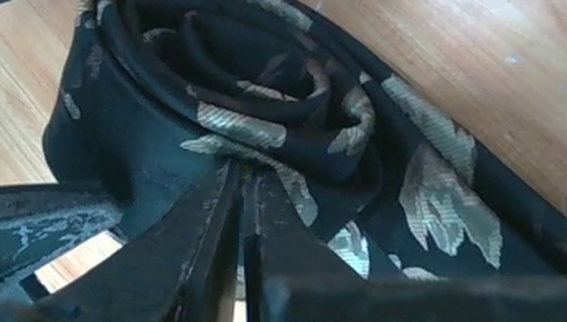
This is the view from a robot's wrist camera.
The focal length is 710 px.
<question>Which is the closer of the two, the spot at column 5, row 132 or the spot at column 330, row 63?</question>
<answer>spot at column 330, row 63</answer>
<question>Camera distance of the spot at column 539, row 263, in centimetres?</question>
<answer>14</answer>
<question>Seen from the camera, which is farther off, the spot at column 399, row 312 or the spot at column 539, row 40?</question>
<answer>spot at column 539, row 40</answer>
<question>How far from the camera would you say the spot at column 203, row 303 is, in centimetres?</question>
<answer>9</answer>
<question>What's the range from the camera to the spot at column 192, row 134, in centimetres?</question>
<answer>14</answer>
